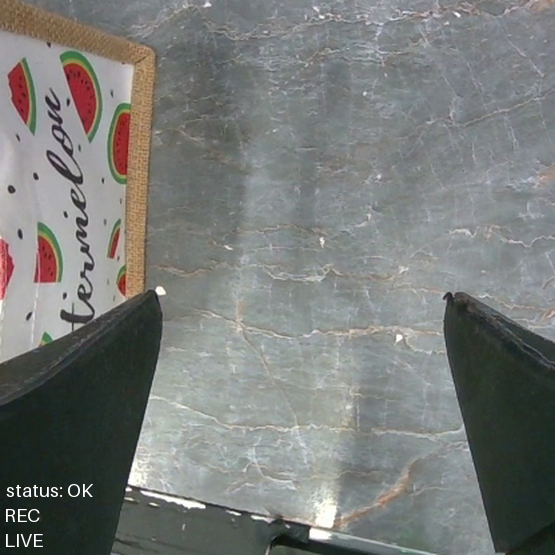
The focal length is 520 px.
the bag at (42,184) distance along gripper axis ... 0.077 meters
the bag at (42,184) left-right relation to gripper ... left
